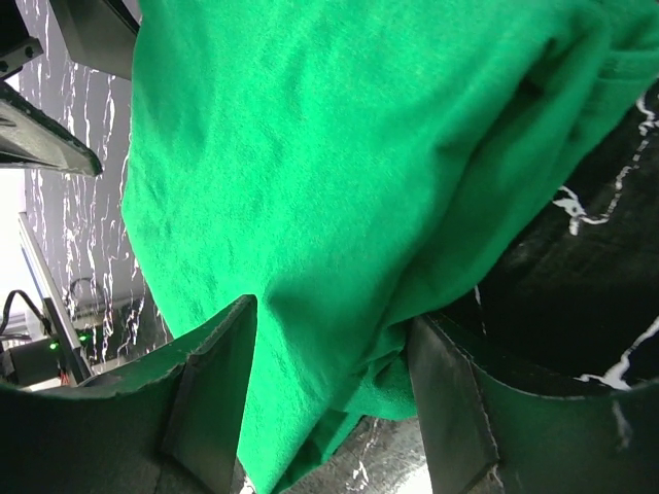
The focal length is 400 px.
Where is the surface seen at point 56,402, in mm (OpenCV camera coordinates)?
(-30, 16, 43)

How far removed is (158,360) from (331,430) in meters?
0.109

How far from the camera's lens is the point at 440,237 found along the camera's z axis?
0.124 m

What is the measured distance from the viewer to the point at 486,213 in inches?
4.61

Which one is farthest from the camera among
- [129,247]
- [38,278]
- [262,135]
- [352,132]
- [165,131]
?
[38,278]

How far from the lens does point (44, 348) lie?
1.944 feet

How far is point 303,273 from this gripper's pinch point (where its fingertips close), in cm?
1.5

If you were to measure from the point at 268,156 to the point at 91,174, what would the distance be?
0.095 meters

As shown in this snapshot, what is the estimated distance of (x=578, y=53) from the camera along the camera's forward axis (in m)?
0.098

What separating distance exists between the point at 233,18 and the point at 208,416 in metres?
0.161

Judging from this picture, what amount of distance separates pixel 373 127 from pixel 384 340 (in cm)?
7.1

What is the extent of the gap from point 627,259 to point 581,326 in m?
0.022

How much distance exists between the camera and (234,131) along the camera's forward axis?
18.2 cm

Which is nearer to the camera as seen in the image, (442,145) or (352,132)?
(442,145)

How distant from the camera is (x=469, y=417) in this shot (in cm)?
7.9

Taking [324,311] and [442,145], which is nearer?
[442,145]

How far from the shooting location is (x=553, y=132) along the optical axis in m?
0.104

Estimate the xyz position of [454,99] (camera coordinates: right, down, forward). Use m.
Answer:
(0.034, -0.042, 0.111)

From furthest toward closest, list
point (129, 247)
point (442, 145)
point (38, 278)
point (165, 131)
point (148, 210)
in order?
point (38, 278), point (129, 247), point (148, 210), point (165, 131), point (442, 145)

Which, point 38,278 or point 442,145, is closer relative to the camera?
point 442,145

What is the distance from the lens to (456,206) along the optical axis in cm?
12.0

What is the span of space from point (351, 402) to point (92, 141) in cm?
37.0

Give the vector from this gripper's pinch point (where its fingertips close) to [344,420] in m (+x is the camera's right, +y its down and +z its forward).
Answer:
(0.006, 0.051, 0.018)

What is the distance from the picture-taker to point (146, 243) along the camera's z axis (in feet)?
0.815

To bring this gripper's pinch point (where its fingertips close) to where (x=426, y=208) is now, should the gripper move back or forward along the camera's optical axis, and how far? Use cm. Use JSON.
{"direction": "back", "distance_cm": 3.3}

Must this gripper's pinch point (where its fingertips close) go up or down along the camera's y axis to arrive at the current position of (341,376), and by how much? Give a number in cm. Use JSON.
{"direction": "down", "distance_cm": 2.5}

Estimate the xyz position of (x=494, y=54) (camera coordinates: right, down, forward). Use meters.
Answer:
(0.042, -0.051, 0.104)
